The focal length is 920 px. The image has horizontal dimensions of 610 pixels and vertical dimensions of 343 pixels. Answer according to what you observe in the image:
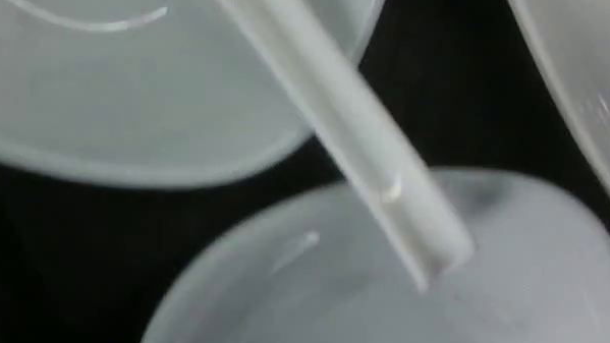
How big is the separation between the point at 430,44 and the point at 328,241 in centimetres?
5.5

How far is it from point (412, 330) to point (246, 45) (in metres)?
0.087

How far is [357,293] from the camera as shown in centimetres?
22.8

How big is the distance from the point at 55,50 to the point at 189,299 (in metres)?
0.061

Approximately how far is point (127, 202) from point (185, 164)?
2.6 cm

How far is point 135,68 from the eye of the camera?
19.4 cm

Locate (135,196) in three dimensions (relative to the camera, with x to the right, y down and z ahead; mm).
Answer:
(-39, 6, 210)

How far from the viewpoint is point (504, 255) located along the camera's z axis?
22.8cm

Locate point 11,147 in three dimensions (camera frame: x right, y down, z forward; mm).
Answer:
(-58, -5, 178)

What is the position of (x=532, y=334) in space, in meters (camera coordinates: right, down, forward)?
(0.055, 0.040, 0.236)

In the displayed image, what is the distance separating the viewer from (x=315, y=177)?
0.736ft

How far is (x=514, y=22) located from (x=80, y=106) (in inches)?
4.31

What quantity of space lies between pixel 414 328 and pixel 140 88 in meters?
0.095

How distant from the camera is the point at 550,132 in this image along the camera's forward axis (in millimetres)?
243

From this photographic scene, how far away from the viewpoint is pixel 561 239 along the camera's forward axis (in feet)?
0.748

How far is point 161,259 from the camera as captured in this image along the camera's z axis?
0.700 feet

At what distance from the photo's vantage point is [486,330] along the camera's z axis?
0.778 feet

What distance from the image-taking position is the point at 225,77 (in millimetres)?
197
